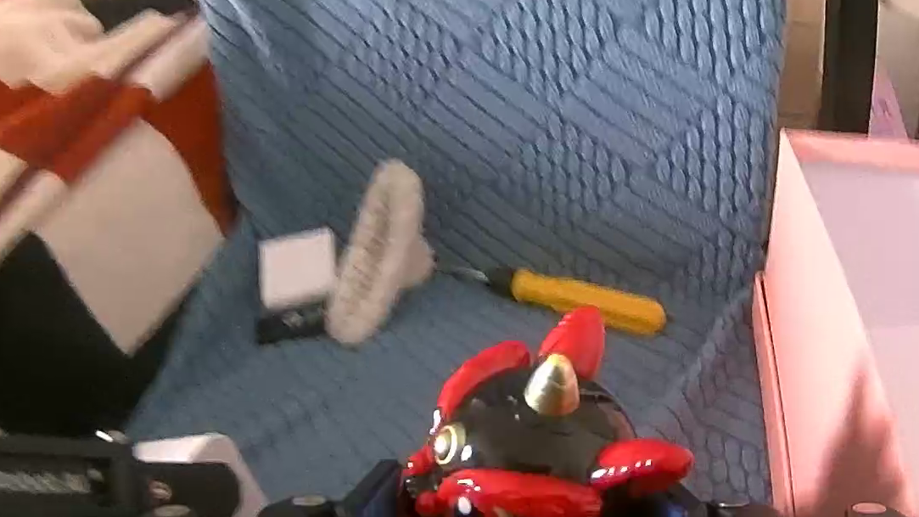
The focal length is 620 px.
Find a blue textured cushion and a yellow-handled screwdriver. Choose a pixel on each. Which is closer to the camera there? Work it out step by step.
Blue textured cushion: pixel (530, 2), depth ~ 28.3 cm
Yellow-handled screwdriver: pixel (630, 312), depth ~ 33.7 cm
Depths: 28.3 < 33.7
Answer: blue textured cushion
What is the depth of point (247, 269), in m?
0.378
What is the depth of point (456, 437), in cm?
11.6
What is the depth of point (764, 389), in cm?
29.8
